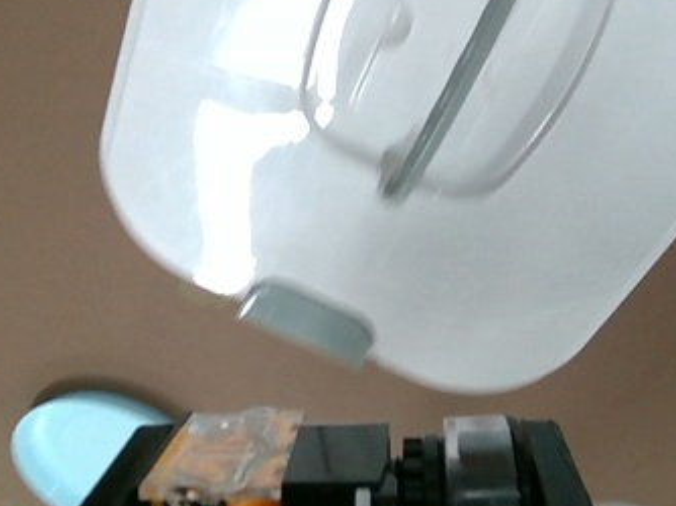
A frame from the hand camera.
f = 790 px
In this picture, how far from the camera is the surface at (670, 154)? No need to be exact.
296 mm

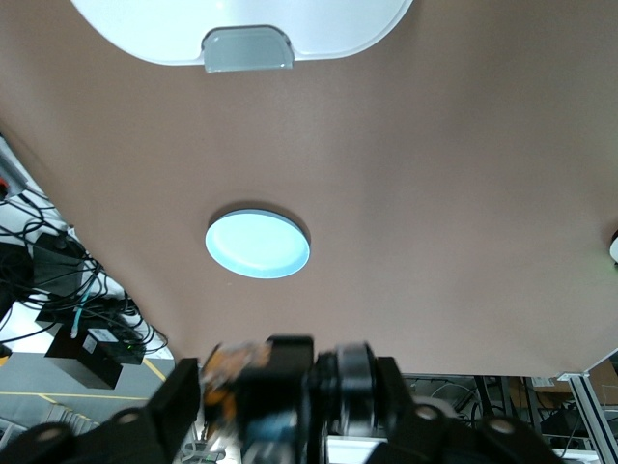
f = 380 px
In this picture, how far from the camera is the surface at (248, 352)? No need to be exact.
152 mm

